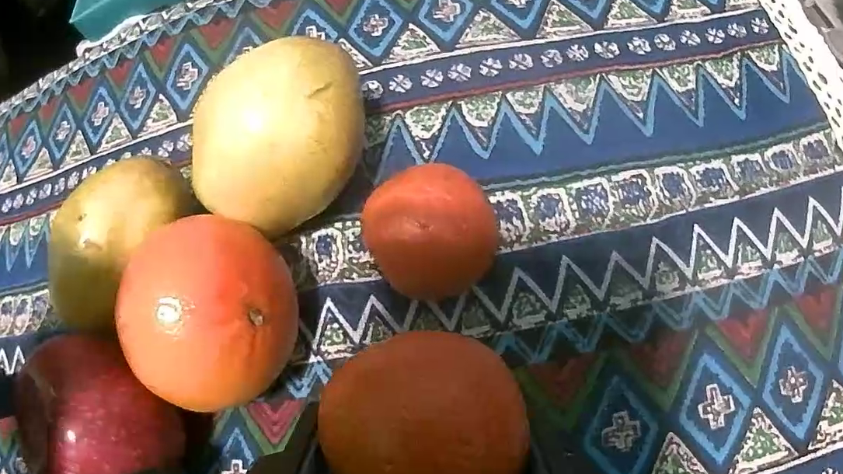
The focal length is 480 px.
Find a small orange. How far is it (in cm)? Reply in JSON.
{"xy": [427, 224], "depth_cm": 14.5}
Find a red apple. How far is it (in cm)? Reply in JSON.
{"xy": [91, 425], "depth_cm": 12.4}
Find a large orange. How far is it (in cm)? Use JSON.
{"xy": [423, 425], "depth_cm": 8.4}
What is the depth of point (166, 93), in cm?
22.4
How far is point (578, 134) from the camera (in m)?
0.184
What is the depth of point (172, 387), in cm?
13.6
